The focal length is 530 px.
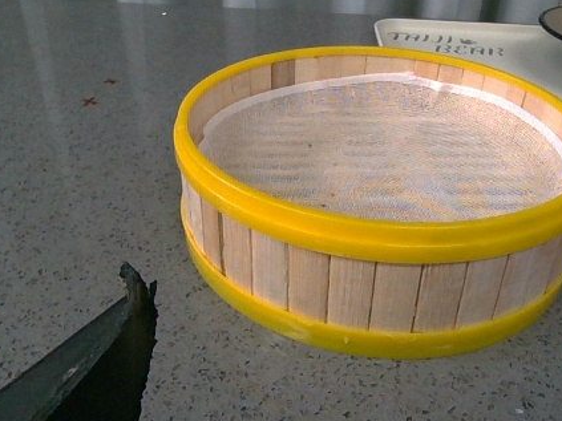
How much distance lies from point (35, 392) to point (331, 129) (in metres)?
0.287

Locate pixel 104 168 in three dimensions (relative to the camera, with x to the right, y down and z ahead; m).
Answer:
(-0.116, -0.028, 0.359)

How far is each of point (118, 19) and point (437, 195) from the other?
56.3 cm

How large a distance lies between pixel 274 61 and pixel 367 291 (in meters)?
0.199

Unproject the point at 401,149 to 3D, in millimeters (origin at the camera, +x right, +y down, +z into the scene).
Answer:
(74, -38, 320)

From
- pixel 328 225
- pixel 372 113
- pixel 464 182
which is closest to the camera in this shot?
pixel 328 225

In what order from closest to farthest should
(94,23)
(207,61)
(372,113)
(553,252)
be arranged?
(553,252)
(372,113)
(207,61)
(94,23)

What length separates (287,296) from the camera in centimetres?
22.1

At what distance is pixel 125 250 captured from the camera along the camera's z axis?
286mm

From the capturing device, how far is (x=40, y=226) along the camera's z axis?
304mm

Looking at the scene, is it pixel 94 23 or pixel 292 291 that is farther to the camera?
pixel 94 23

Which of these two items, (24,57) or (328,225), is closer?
(328,225)

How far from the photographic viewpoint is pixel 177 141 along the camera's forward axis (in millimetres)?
254

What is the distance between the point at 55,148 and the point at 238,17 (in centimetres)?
40.3

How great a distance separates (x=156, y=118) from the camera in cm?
42.4

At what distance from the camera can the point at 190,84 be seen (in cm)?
48.9

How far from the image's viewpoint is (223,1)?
2.392ft

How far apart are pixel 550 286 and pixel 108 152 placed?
293mm

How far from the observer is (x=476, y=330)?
0.216 meters

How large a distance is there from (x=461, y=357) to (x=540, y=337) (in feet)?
0.133

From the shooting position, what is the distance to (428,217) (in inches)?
10.27

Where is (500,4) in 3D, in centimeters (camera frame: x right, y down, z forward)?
(30.5, -28.7, 70.7)

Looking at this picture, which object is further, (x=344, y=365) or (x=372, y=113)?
(x=372, y=113)
